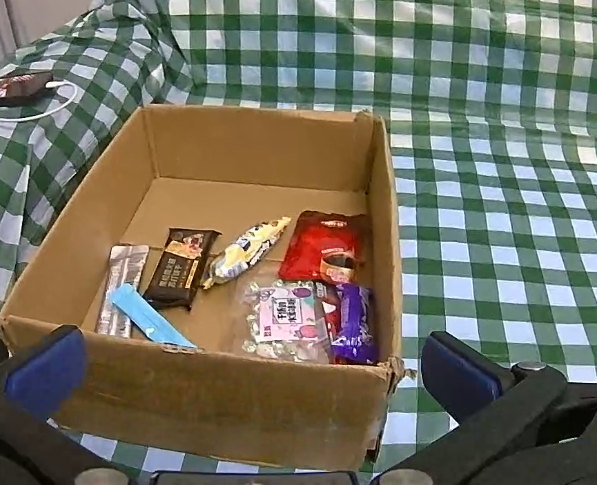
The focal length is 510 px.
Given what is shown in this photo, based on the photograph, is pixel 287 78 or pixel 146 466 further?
pixel 287 78

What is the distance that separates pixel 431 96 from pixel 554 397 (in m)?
0.764

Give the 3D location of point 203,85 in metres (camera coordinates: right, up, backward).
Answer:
(-0.158, 0.264, -0.829)

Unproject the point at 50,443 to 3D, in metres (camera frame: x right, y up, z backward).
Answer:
(-0.035, -0.029, -0.064)

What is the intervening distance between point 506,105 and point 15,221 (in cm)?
71.9

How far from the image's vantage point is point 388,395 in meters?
0.321

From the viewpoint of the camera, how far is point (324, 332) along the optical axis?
0.434 meters

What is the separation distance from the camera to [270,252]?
0.536 meters

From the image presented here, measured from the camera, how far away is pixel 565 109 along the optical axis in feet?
2.460

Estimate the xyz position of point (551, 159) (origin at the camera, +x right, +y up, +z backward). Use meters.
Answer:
(0.387, 0.120, -0.711)

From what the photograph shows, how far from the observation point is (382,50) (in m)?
0.759

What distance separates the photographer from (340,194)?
613 mm

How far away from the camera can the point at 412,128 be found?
0.769 m

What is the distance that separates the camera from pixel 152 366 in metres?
0.325

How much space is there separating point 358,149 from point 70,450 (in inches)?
21.55

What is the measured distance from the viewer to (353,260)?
0.512 meters

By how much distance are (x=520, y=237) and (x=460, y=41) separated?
0.336 metres

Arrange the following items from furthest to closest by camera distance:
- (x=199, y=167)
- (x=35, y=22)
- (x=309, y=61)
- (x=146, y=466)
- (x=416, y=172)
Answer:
(x=35, y=22) > (x=309, y=61) > (x=416, y=172) > (x=199, y=167) > (x=146, y=466)

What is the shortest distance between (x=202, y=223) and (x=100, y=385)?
258 mm

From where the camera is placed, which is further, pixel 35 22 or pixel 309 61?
pixel 35 22

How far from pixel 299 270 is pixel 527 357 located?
0.240 m

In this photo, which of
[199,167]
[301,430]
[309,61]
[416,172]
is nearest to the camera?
[301,430]

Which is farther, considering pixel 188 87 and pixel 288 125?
pixel 188 87
